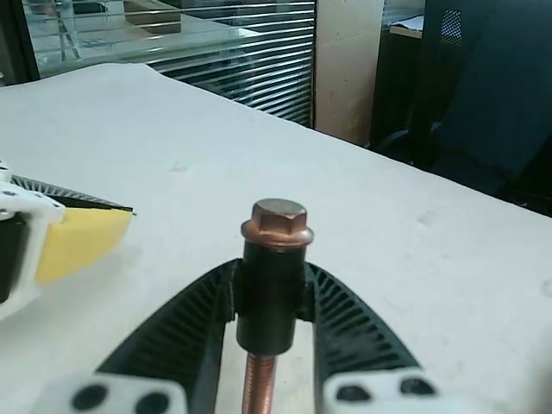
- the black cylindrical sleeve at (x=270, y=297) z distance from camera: 12.4 centimeters
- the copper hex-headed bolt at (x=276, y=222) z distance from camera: 11.9 centimeters
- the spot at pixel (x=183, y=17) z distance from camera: 87.7 centimeters
